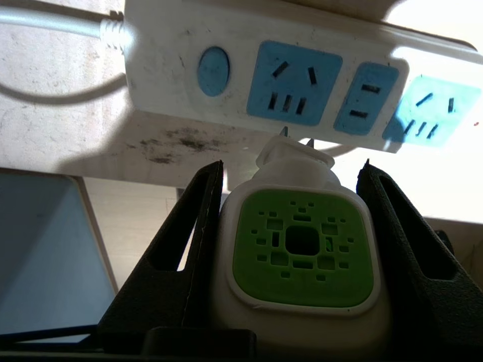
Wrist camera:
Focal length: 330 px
How much is the width of the round blue button?
=> Roughly 1.4 cm.
how far apart the power strip at x=263, y=66 and the round blue button at x=214, y=69
=> Roughly 2.2 cm.
Give the true size of the round blue button along its longest axis.
=> Roughly 2.2 cm.
